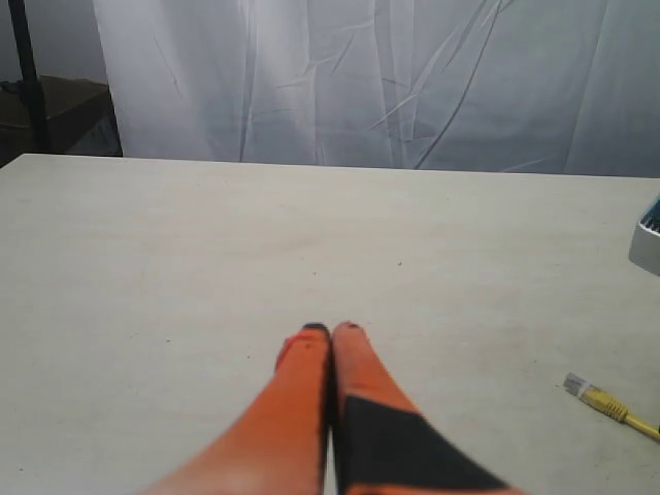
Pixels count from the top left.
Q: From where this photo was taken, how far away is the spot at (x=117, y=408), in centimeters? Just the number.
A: 32.9
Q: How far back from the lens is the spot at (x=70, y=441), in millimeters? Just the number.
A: 307
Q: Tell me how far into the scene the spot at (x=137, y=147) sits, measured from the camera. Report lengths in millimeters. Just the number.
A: 805
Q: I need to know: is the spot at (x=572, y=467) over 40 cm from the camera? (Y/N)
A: N
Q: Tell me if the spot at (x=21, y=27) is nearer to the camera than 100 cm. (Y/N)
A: Y
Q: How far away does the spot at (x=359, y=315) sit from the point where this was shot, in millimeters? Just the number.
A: 418
